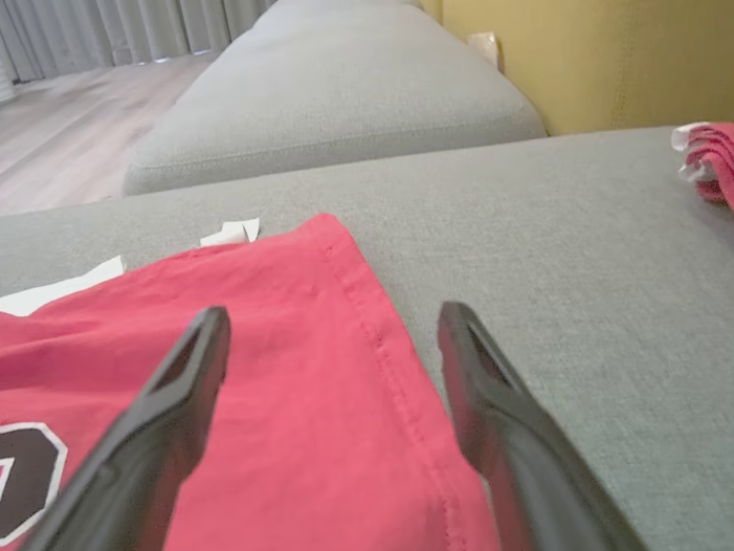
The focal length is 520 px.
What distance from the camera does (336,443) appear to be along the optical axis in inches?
7.16

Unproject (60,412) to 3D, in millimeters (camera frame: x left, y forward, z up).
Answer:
(115, 182, -51)

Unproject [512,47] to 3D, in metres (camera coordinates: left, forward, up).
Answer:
(-0.226, 0.824, 0.357)

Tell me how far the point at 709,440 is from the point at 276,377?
0.160 m

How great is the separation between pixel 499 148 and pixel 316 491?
34.5cm

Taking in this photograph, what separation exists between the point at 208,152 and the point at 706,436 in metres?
0.581

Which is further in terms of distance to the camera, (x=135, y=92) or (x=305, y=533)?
(x=135, y=92)

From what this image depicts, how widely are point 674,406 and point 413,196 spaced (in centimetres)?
20.5

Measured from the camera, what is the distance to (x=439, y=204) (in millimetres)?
338

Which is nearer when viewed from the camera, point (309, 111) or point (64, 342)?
point (64, 342)

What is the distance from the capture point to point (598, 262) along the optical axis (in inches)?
10.65

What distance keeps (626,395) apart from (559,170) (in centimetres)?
21.2

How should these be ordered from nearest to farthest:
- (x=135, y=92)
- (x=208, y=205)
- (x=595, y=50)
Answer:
(x=208, y=205) → (x=595, y=50) → (x=135, y=92)

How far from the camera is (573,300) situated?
0.247m

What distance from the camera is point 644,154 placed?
391mm

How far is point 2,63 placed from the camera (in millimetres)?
2949

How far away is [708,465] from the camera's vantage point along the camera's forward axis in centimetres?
17.7

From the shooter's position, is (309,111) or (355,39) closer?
(309,111)

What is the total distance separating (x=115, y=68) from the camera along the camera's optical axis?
11.465 ft

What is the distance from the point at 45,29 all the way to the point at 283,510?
434.3 centimetres

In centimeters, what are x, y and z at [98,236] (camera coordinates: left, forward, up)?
(19.3, 35.5, 2.8)

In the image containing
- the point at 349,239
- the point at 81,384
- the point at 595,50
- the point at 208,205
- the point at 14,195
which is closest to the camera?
the point at 81,384

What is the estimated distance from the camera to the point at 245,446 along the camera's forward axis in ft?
0.599
